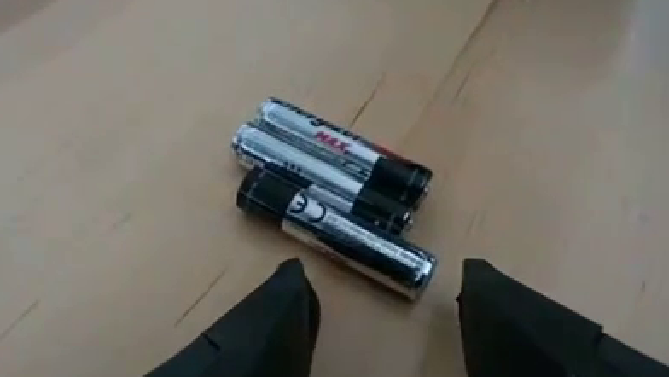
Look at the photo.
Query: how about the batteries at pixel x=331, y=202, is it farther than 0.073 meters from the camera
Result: Yep
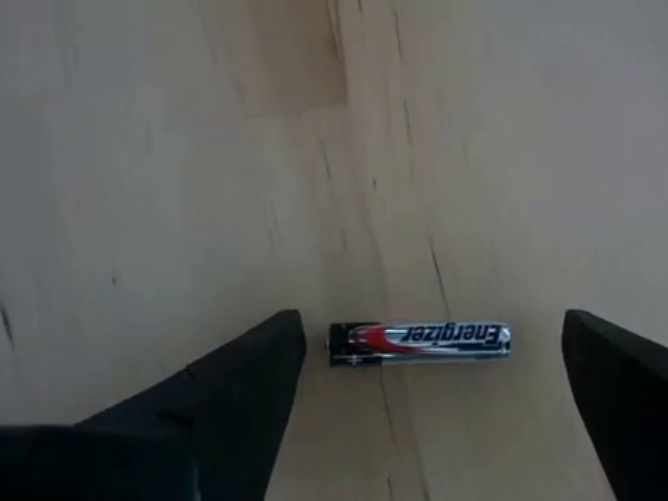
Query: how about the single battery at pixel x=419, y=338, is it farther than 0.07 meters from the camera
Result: Yep
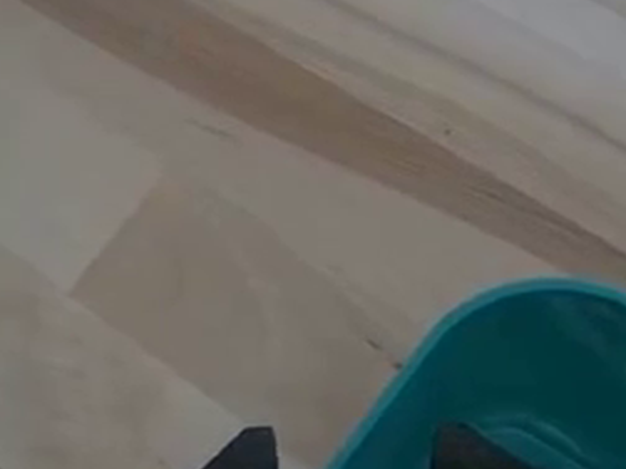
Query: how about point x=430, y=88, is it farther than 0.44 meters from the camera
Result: Nope
